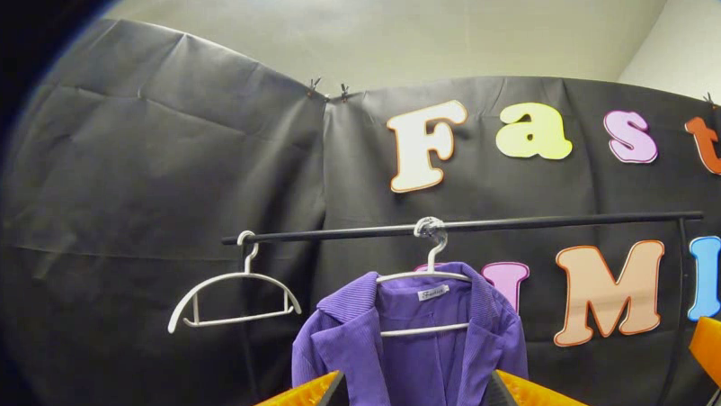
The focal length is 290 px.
Prompt: I'd like to know which is nearer the camera: the spot at column 360, row 312 or the dark rail at column 465, row 226. Format: JSON
Response: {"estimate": "spot at column 360, row 312"}

Prompt: From where this photo was taken, how far away is the purple jacket at column 411, row 382, in millimetres? Roughly is fine. Format: JSON
Response: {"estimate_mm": 339}

Prompt: Depth of the spot at column 272, row 304 from the viewer, in millimetres? Roughly is fine. Format: JSON
Response: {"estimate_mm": 698}

